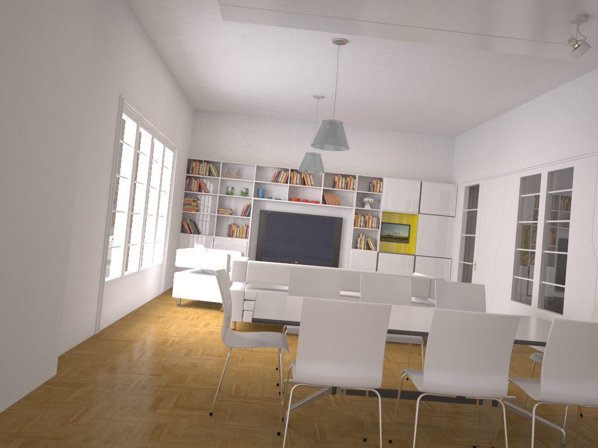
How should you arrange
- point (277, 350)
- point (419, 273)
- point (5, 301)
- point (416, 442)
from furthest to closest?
point (419, 273), point (277, 350), point (416, 442), point (5, 301)

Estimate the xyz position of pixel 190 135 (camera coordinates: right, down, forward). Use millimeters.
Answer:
(-2130, -1530, 10127)

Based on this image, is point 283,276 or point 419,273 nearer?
point 283,276

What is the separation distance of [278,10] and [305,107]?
447 cm

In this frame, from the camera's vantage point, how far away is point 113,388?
12.4 feet

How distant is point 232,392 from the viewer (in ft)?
12.9

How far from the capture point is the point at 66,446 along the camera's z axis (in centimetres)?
278

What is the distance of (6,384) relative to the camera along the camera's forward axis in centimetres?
318

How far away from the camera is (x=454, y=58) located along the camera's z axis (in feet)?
20.3

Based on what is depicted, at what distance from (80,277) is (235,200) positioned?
5609 mm

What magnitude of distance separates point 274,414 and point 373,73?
195 inches

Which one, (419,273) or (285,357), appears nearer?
(285,357)

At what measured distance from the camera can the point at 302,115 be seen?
1004 centimetres

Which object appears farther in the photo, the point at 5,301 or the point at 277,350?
the point at 277,350

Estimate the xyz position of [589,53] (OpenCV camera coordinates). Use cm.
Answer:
(294, -161, 524)

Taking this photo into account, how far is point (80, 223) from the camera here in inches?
184

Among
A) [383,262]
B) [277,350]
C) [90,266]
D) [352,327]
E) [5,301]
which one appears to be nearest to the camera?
[352,327]

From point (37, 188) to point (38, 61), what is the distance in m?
0.80

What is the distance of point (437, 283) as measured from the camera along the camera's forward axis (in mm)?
4820

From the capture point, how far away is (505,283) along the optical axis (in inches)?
311

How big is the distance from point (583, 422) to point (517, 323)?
6.13 feet

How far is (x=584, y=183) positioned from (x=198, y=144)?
22.8ft

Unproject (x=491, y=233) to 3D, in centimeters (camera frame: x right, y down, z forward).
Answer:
(318, 34, 856)
